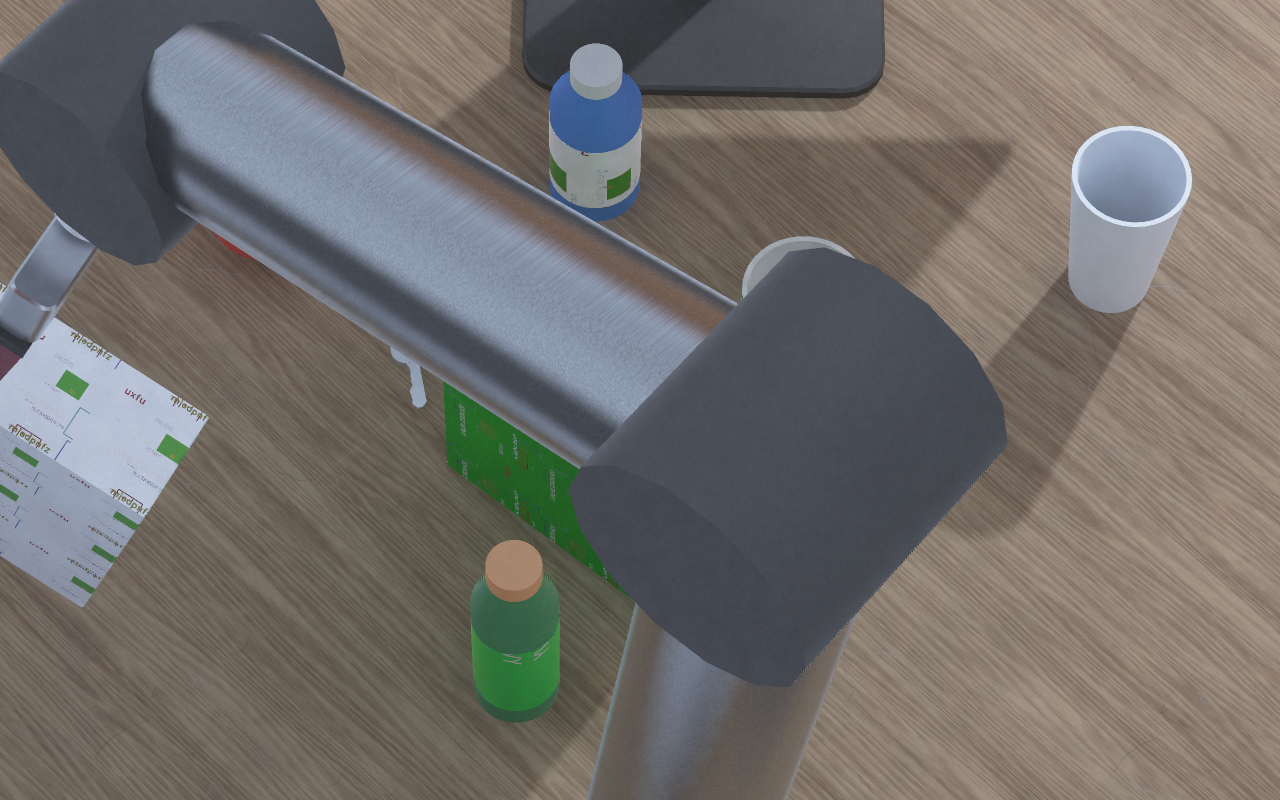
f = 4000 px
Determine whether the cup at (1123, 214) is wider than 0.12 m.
No.
